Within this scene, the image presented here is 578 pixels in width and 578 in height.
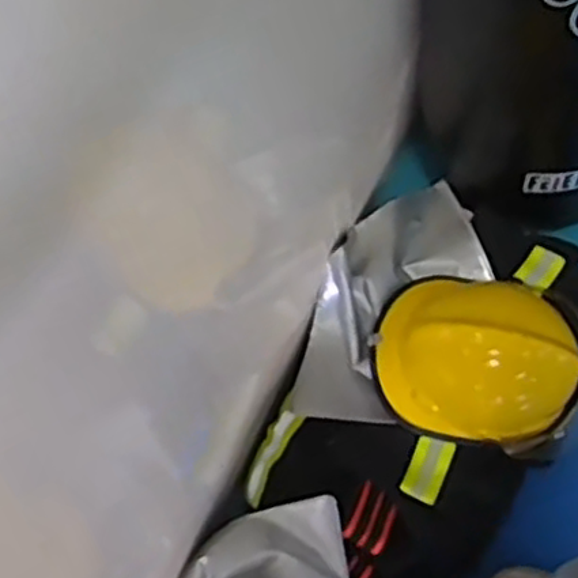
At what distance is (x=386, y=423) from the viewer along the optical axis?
1.264 metres

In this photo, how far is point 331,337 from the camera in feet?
4.363

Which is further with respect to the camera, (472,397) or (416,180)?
(416,180)

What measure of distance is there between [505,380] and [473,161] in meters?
0.348

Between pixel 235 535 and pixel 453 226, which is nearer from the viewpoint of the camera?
pixel 235 535

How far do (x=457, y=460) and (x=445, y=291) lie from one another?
0.251m

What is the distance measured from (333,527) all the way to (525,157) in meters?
0.614

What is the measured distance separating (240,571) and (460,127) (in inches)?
27.93

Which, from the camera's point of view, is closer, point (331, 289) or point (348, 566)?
point (348, 566)

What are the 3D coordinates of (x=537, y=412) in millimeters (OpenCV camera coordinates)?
(358, 178, 1234)

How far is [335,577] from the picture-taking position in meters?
1.193

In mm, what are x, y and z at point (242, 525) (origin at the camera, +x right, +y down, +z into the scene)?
(-64, 332, 1219)

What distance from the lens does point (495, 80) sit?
1.142m

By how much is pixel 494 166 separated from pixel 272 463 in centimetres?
56.3

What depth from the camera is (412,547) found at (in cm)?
123.8

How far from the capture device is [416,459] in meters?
1.248

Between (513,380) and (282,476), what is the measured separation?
1.221ft

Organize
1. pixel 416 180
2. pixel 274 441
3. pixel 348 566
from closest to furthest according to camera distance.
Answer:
pixel 348 566
pixel 274 441
pixel 416 180

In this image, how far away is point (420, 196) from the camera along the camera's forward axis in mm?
1433

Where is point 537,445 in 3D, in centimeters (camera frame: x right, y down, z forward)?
(36.8, 23.1, 126.5)

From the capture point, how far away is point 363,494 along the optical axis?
1.233 m

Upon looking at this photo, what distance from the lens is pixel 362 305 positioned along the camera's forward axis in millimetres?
1350

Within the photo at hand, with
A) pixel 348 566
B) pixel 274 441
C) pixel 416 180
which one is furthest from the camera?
pixel 416 180
